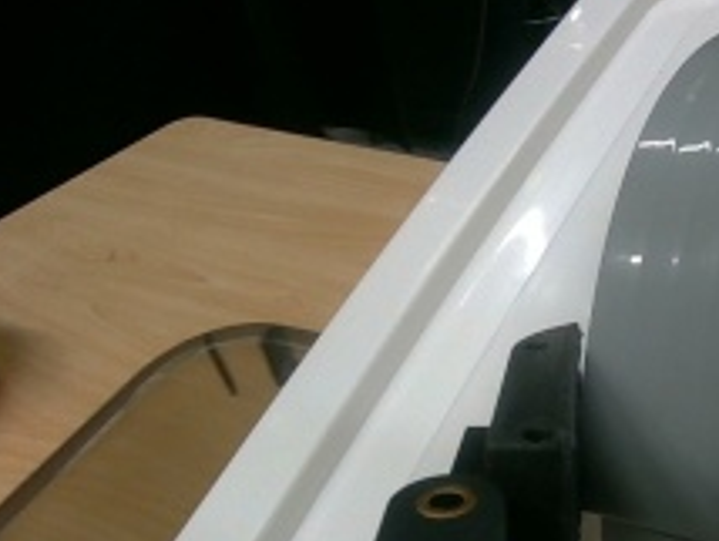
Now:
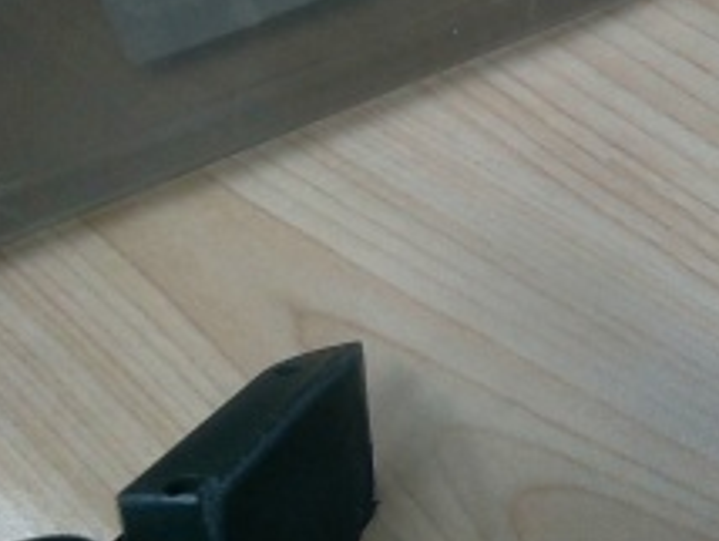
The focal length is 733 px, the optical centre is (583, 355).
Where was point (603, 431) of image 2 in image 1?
out of view
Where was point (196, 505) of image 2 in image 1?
on the gripper
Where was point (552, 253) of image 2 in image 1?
out of view
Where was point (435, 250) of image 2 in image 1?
out of view
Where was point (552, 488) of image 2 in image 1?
out of view
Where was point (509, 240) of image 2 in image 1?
out of view
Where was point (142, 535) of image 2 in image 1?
on the gripper
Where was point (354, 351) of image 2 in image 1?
on the gripper
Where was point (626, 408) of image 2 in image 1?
out of view
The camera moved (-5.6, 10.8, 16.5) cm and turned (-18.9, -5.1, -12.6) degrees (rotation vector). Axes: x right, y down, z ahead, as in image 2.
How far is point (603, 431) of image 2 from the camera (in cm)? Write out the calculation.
Same point in image 1: out of view, so can't triangulate
Depth by eye ~ 10.6 cm
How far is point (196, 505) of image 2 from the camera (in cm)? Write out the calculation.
Same point in image 1: it moves with the camera, so can't triangulate
Depth by eye ~ 5.9 cm
